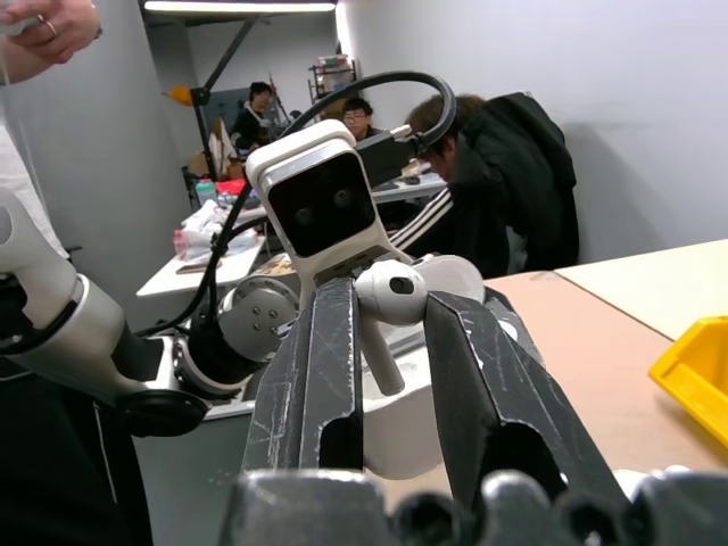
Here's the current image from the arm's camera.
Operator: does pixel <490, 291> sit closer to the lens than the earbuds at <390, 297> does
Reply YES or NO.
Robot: NO
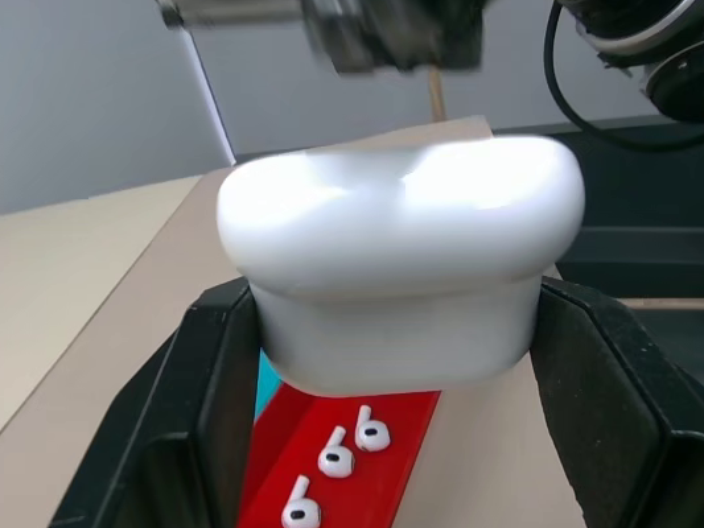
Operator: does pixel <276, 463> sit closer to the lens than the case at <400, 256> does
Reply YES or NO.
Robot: NO
